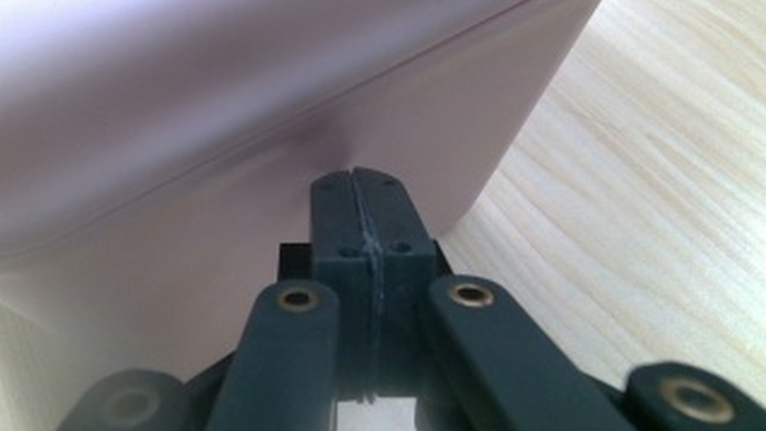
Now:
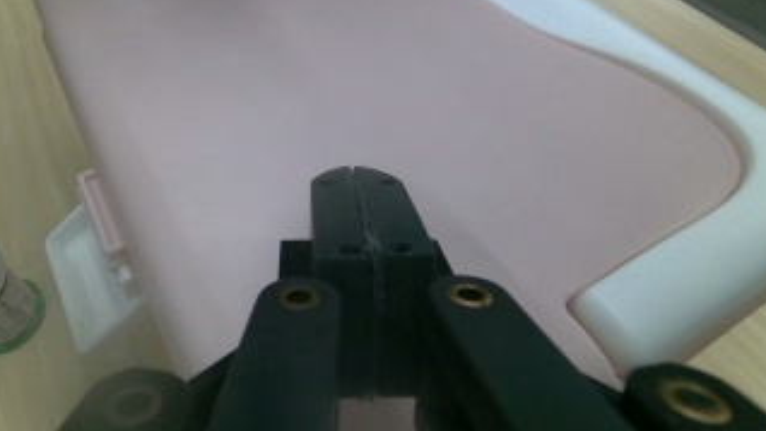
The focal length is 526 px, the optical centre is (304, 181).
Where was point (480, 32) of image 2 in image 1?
out of view
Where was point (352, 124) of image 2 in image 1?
out of view
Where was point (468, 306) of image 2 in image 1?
on the gripper
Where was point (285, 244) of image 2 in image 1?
on the gripper
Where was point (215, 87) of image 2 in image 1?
out of view
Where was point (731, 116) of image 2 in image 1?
out of view
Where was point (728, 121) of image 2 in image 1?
out of view
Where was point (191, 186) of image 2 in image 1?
out of view
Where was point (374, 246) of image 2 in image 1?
on the gripper
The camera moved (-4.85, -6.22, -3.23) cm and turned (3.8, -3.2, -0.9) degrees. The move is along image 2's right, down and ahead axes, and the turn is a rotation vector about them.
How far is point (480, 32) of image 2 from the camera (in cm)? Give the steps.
In image 1: out of view, so can't triangulate
Depth by eye ≈ 14.3 cm
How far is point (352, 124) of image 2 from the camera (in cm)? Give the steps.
In image 1: out of view, so can't triangulate
Depth by eye ≈ 12.0 cm
